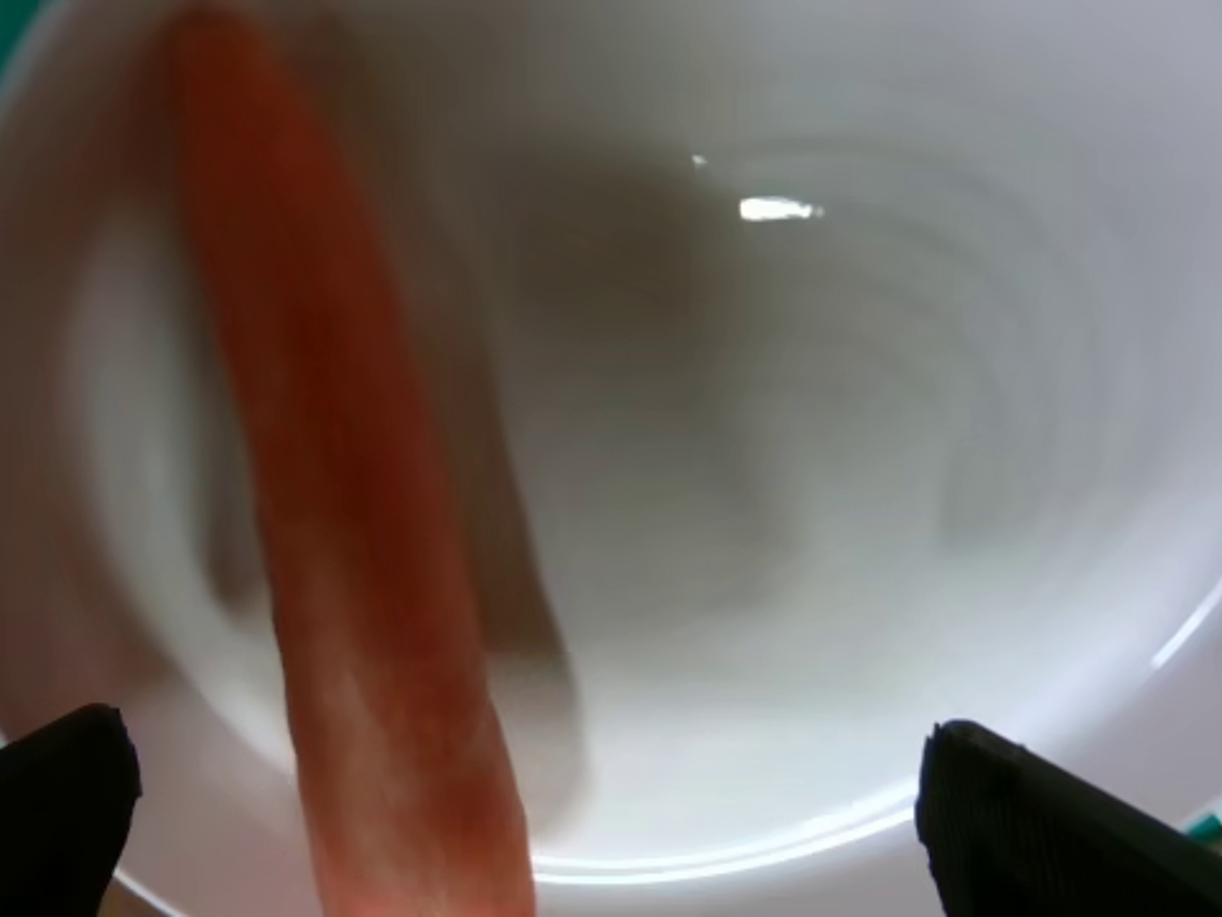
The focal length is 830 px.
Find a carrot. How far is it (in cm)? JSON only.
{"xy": [416, 824], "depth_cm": 10.0}
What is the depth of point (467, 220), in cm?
9.1
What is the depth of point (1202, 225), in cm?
9.8
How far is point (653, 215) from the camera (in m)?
0.093
